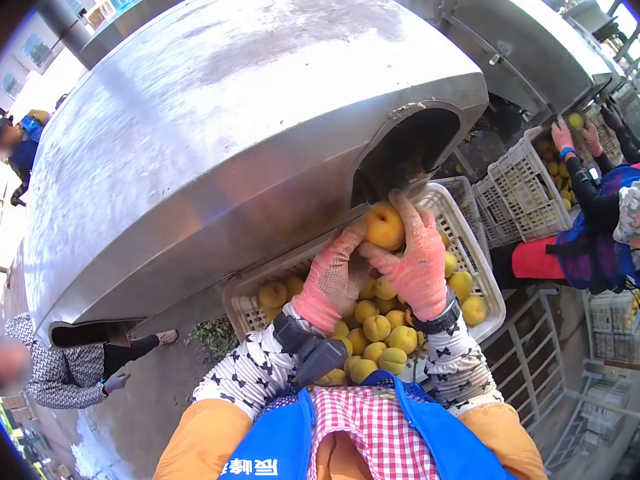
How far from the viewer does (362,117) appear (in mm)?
205

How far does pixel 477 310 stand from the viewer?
457 mm

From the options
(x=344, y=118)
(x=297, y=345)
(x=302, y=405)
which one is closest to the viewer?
(x=344, y=118)

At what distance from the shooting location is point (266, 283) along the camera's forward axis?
548 mm

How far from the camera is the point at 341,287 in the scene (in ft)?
0.956

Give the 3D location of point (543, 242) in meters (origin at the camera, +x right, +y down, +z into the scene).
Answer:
(0.739, 0.005, 0.562)

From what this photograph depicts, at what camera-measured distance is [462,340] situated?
10.78 inches

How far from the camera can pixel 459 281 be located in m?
0.484

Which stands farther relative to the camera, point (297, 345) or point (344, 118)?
point (297, 345)

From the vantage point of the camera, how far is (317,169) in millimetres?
223

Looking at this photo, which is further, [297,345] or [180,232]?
[297,345]

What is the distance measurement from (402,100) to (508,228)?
1.046 m

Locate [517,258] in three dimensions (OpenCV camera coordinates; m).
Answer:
(0.746, 0.066, 0.707)

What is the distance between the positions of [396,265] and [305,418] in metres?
0.204

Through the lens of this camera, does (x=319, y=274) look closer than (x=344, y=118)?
No

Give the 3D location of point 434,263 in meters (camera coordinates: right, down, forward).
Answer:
(0.135, 0.027, 0.268)

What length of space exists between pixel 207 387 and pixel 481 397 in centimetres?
37.8

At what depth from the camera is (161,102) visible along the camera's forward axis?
20.5cm

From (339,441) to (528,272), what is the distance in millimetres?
899

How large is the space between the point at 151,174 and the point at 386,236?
0.269m

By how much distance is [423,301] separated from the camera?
0.278m

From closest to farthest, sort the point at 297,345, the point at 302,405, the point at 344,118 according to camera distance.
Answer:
the point at 344,118, the point at 302,405, the point at 297,345

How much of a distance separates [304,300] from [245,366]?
121 millimetres
